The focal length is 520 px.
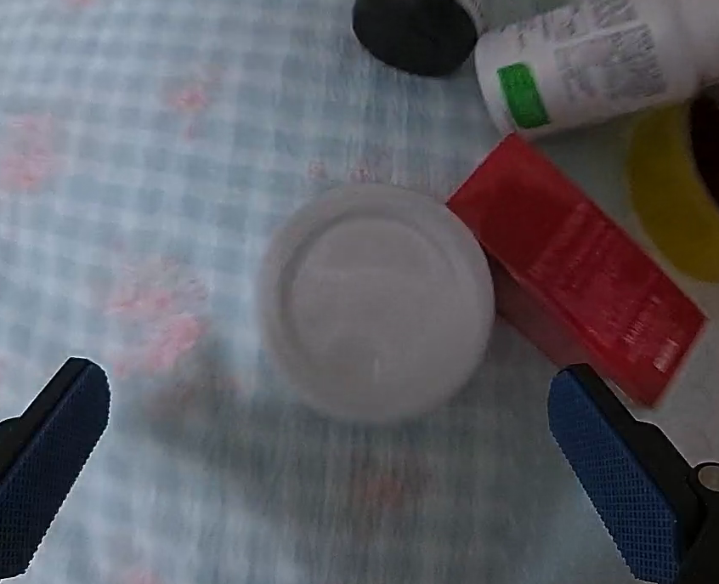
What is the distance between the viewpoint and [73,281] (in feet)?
0.655

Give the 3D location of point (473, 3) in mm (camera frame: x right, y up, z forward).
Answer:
(48, 113, 183)

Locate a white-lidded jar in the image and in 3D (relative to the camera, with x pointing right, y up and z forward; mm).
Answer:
(378, 303), at (5, -3, 151)

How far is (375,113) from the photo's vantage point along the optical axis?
0.725 feet

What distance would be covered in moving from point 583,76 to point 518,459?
0.149 metres

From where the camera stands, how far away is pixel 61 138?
0.692 feet

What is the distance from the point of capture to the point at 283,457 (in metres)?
0.193

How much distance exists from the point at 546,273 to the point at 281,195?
109mm

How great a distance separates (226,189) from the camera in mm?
211

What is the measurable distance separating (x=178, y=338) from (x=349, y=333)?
8.5 centimetres

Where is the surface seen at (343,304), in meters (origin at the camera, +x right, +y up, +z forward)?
(-0.004, -0.004, 0.150)

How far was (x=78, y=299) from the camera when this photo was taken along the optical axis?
0.199m

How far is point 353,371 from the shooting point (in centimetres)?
14.6

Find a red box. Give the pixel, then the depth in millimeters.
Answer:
(582, 269), 171 millimeters

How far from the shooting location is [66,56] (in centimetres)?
21.8

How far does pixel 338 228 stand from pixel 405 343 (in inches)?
1.54

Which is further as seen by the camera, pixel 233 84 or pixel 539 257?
pixel 233 84

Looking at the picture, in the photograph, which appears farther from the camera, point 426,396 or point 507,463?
point 507,463

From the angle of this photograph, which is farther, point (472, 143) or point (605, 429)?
point (472, 143)
